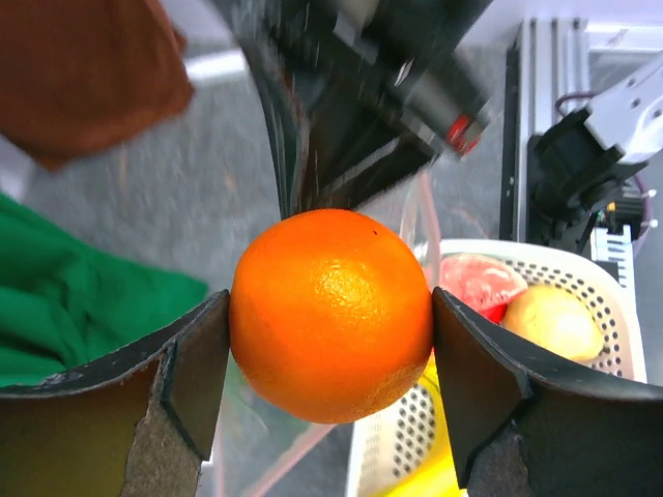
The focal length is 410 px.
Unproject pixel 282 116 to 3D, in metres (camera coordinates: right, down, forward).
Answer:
(-0.019, -0.046, 0.141)

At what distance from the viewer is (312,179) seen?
15.7 cm

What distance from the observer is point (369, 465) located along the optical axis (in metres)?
0.38

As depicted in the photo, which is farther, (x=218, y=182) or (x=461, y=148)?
(x=218, y=182)

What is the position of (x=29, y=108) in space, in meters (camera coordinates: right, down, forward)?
(-0.399, -0.184, 0.519)

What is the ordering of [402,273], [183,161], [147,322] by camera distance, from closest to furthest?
[402,273] < [147,322] < [183,161]

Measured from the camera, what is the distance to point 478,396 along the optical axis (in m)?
0.10

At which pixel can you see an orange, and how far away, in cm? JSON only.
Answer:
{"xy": [332, 316], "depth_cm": 11.4}

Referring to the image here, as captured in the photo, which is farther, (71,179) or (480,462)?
(71,179)

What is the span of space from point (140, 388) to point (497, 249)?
0.38 m

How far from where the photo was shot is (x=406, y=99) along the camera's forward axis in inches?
4.92

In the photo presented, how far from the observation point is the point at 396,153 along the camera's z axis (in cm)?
16.0

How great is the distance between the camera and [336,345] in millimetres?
113

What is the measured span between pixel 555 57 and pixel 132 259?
664 millimetres

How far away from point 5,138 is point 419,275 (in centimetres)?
63.8

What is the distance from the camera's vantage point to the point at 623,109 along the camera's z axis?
0.34 meters

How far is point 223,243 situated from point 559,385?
514 millimetres

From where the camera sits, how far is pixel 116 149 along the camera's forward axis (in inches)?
24.56
